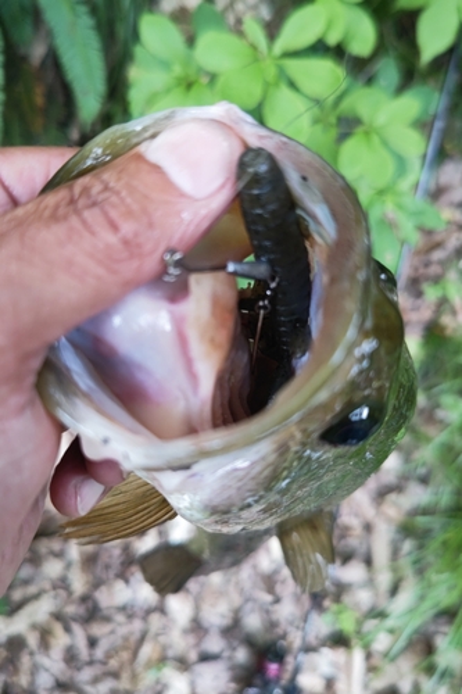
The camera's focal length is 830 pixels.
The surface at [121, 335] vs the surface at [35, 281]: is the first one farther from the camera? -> yep
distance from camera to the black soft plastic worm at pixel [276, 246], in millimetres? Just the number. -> 190
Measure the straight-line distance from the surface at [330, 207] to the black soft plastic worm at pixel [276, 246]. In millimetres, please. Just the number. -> 15
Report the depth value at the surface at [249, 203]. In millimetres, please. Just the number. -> 184
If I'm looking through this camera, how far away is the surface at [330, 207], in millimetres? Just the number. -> 188
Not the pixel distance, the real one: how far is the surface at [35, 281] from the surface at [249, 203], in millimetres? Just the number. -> 50
